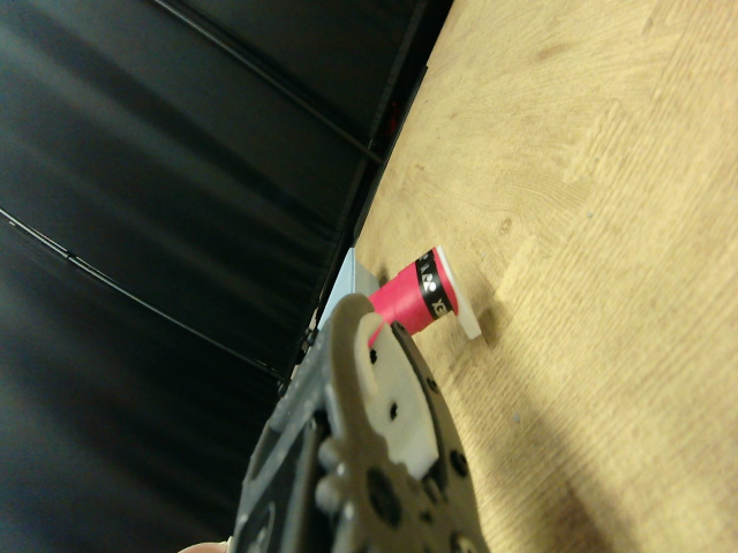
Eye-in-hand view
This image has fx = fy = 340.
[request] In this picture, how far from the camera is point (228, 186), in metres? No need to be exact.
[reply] About 0.62 m
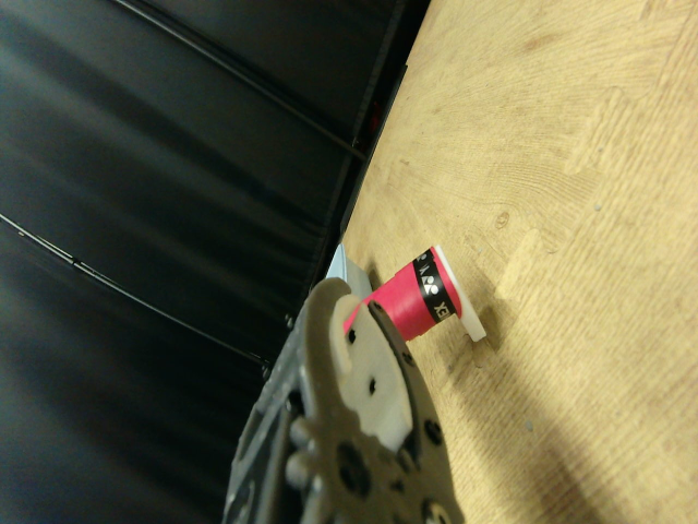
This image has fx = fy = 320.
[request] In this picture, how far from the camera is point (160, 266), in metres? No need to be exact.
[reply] About 0.65 m
